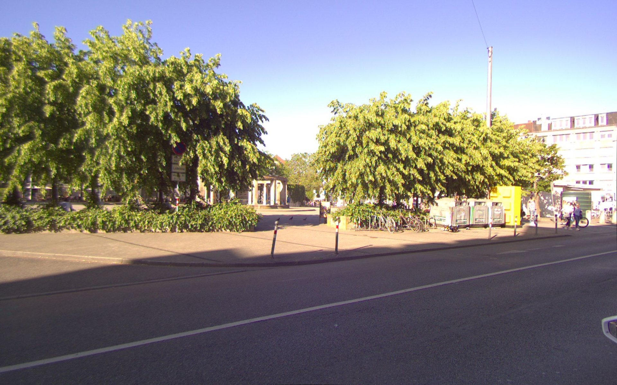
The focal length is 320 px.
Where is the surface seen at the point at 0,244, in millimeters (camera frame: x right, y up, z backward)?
(-8666, -1343, -8829)

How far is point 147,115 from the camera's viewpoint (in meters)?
12.6

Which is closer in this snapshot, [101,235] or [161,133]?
[101,235]

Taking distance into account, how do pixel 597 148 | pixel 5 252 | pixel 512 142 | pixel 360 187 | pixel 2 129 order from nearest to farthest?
pixel 5 252, pixel 2 129, pixel 360 187, pixel 512 142, pixel 597 148

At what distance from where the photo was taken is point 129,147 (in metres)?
11.8

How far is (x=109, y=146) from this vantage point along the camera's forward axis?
36.3 ft

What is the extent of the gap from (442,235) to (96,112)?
14104 millimetres

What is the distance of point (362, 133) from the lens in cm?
1553

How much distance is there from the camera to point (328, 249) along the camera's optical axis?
31.4ft

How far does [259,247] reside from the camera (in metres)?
9.67

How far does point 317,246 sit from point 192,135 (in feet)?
22.6

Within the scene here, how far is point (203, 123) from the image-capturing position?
43.5ft

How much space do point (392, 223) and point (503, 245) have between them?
14.8 ft

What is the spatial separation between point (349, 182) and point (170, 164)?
8.57 meters

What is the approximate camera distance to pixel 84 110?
11.5 metres

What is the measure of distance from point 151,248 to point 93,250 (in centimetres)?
140

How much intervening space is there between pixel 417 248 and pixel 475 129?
12036mm

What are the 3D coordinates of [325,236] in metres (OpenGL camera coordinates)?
(0.58, -1.55, -12.18)

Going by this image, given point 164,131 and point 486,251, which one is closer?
point 486,251

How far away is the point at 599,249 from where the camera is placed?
10.1m

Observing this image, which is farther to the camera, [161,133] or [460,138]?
[460,138]

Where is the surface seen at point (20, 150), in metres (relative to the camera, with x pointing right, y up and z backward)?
(-9.43, 1.38, -10.28)

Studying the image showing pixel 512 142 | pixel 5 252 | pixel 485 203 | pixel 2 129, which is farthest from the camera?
pixel 512 142
